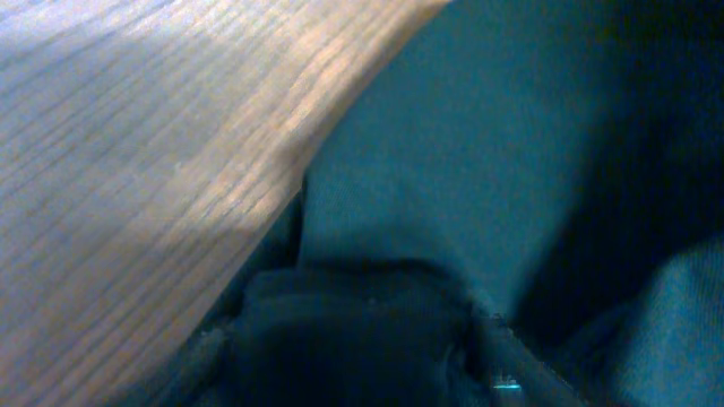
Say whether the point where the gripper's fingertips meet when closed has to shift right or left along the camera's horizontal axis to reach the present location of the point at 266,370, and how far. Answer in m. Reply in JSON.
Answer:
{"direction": "left", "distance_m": 0.021}

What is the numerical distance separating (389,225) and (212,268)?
6.2cm

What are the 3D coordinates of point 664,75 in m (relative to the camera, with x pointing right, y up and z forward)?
(0.132, 0.057, 0.160)

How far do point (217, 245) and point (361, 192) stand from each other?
54mm

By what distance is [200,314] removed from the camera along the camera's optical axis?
0.393 ft

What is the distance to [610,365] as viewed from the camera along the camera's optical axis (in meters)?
0.10

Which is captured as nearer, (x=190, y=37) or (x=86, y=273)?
(x=86, y=273)

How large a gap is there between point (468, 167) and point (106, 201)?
13.0 cm

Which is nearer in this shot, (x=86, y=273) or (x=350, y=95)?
(x=86, y=273)

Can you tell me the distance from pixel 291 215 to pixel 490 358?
78mm

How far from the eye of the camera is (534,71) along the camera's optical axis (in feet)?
0.53

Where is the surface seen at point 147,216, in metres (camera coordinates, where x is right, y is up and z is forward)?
(-0.076, -0.004, 0.127)

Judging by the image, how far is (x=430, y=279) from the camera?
118mm

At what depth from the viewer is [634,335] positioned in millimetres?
105

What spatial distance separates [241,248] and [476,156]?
0.09 metres

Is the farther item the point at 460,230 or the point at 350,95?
the point at 350,95

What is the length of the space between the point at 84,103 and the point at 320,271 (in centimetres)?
11.1

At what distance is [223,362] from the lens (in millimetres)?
74

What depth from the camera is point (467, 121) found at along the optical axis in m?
0.15

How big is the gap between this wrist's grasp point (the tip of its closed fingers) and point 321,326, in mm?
13

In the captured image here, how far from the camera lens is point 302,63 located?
0.16 metres

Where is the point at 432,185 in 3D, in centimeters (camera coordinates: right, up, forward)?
(2.4, 0.7, 13.3)

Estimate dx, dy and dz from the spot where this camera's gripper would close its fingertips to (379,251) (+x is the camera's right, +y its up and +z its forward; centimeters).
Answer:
(0.6, 1.8, 2.5)

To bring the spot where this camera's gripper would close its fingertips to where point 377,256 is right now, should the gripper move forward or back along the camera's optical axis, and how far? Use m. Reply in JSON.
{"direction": "forward", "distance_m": 0.024}

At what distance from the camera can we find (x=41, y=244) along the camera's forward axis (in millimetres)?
118
